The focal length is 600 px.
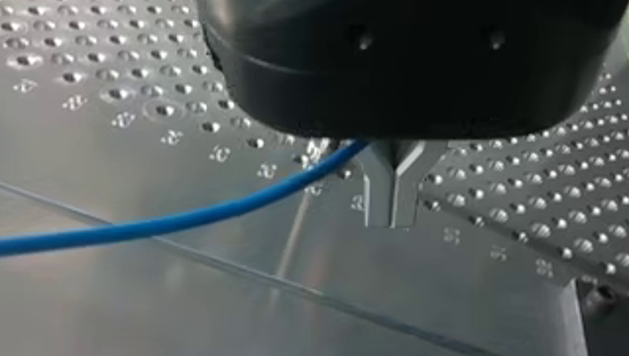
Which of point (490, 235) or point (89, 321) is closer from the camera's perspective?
point (89, 321)

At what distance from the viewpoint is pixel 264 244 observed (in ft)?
0.688

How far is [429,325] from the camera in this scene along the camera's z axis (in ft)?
0.658

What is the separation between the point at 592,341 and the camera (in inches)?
8.22

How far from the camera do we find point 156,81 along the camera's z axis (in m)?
0.269

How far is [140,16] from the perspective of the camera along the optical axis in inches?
12.18

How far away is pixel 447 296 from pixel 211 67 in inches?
6.15

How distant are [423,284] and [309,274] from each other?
43 mm

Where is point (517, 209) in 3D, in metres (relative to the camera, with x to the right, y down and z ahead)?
(0.093, 0.014, 0.269)

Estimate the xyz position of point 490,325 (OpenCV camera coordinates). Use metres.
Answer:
(0.062, 0.052, 0.208)

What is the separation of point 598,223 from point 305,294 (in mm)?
159

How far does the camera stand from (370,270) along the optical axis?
21.3cm

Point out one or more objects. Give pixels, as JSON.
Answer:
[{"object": "cable", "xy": [140, 225]}]

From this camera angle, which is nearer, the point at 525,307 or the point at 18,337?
the point at 18,337

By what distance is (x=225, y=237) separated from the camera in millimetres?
208

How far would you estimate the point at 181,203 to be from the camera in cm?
21.5

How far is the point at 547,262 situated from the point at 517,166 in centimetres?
6.7

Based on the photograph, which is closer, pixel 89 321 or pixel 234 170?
pixel 89 321
